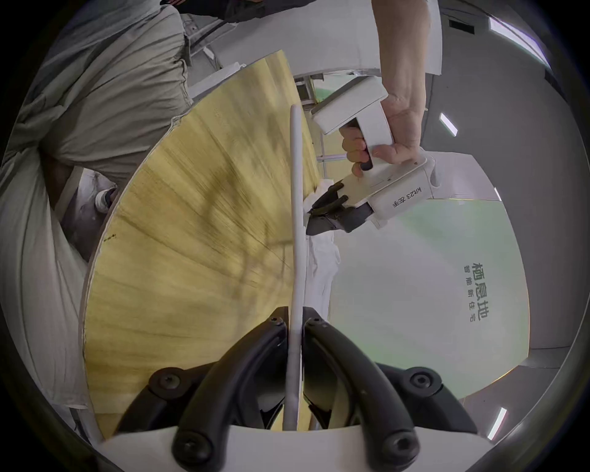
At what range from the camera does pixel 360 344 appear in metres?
0.63

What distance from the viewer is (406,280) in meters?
0.70

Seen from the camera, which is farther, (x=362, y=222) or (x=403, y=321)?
(x=403, y=321)

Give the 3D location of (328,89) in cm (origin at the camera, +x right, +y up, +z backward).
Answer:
(40.3, 176.5, -159.5)

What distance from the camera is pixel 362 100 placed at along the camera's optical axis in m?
0.13

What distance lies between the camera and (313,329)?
0.08 m

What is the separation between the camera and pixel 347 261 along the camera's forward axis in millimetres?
811

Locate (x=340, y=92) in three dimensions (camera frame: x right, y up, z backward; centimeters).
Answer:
(4.7, 14.9, -13.6)

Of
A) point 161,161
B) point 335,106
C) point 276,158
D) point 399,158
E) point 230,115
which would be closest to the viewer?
point 161,161

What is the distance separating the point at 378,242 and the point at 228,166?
0.83m

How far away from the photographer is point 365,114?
15.8cm

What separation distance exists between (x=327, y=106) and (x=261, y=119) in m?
0.08

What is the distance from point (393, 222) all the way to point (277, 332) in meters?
0.93

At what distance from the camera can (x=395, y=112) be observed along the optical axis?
158 mm

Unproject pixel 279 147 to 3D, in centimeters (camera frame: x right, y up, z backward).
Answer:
(-2.4, 13.2, -23.8)

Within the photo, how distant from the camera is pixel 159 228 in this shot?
70mm

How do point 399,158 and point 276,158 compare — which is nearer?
point 399,158

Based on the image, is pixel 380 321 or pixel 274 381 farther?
pixel 380 321

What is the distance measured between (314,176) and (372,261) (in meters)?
0.49

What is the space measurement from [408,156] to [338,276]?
68.0cm

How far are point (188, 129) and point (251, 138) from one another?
8.6cm

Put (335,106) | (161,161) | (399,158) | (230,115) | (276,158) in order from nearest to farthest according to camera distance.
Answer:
1. (161,161)
2. (230,115)
3. (335,106)
4. (399,158)
5. (276,158)

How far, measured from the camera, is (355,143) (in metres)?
0.20
